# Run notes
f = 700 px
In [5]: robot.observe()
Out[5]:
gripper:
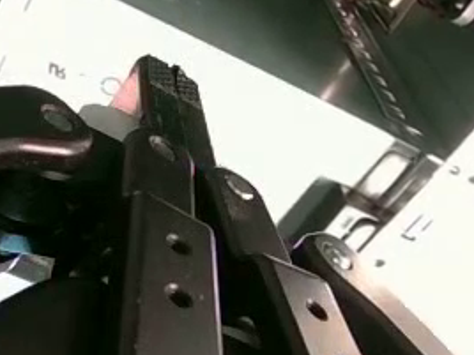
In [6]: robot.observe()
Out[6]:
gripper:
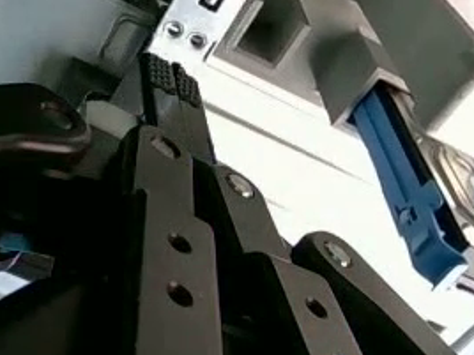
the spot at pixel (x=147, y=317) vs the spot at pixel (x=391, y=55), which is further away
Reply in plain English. The spot at pixel (x=391, y=55) is farther.
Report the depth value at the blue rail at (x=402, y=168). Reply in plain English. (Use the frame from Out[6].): Approximately 12.1 in.
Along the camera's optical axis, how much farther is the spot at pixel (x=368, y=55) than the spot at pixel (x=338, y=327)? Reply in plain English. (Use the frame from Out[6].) Just about 10.2 in.
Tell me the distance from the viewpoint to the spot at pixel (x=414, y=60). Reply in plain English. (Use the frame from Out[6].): Around 11.0 in.
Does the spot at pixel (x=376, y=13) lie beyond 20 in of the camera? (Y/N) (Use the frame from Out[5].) N
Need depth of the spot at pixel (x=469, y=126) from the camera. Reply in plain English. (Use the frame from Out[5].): The camera is 8.6 in from the spot at pixel (x=469, y=126).
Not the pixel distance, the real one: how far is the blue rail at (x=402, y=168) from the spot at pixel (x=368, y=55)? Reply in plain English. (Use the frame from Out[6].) Best guess: 3.0 in.
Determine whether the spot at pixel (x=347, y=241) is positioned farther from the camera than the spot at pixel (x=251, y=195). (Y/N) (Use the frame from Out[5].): Y
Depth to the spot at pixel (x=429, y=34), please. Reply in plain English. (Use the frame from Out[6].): Somewhere near 11.0 in.
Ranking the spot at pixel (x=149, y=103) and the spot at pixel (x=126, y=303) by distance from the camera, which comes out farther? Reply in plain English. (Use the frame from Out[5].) The spot at pixel (x=149, y=103).
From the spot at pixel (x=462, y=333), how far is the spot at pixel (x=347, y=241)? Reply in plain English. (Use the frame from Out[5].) Best guess: 12.6 in.
